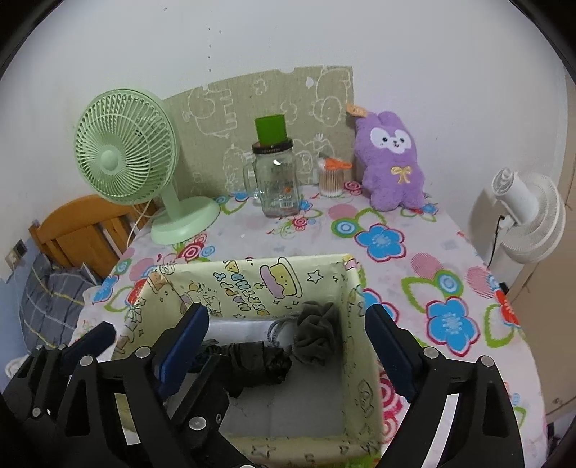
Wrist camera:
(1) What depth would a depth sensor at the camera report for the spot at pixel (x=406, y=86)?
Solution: About 34.7 centimetres.
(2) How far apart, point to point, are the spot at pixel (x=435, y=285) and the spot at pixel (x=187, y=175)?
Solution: About 57.0 centimetres.
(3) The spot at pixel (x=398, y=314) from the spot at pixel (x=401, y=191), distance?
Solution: About 24.2 centimetres.
